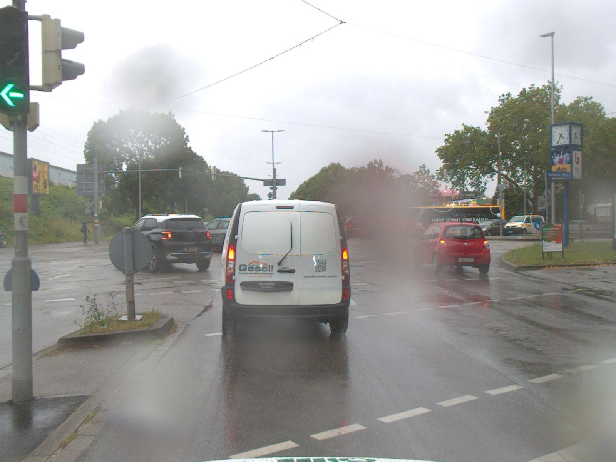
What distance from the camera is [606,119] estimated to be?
78.9m

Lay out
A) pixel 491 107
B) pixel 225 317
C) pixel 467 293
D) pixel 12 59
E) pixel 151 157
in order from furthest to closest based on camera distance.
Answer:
1. pixel 491 107
2. pixel 151 157
3. pixel 467 293
4. pixel 225 317
5. pixel 12 59

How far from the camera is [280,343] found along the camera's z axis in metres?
7.78

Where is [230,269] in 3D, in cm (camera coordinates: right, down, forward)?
(-96, 45, 769)

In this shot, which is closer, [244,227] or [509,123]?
[244,227]

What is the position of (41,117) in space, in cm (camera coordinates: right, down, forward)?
(-230, -93, 530)

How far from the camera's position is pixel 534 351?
7.50m

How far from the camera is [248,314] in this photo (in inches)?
303

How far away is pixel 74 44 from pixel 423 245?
15964mm

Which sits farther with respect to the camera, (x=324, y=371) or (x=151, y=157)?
(x=151, y=157)

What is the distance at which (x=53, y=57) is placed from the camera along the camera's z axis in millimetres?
5214

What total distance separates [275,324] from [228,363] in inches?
29.0

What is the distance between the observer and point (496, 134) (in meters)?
74.6

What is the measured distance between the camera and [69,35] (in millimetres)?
5321

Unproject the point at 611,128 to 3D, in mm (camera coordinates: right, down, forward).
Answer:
(37888, -12194, 78512)

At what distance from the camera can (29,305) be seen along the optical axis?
17.3 ft

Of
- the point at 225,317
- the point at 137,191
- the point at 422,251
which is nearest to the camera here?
the point at 225,317

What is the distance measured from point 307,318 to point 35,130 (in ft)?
12.7

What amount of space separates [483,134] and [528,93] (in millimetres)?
7682

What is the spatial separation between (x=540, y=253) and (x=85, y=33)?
2047 cm

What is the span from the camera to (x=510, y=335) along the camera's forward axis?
8.49 meters

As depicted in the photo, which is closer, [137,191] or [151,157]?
[137,191]

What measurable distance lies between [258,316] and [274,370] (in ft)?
2.18
